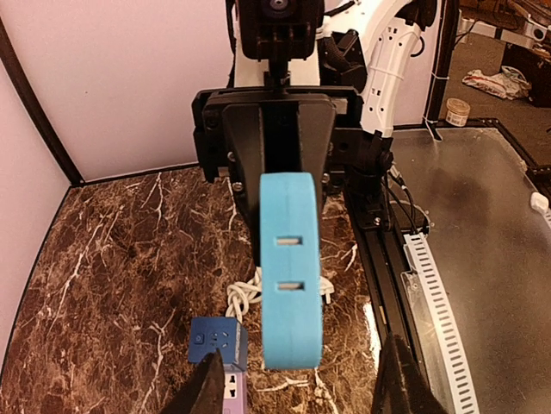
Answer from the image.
<question>Tell me the distance from the viewpoint to the small teal block seen at column 289, row 233.
A. 190mm
B. 83mm
C. 289mm
D. 125mm</question>
<answer>B</answer>
<question>Edge to edge, how wide is the small teal block seen at column 289, row 233?</question>
<answer>16mm</answer>
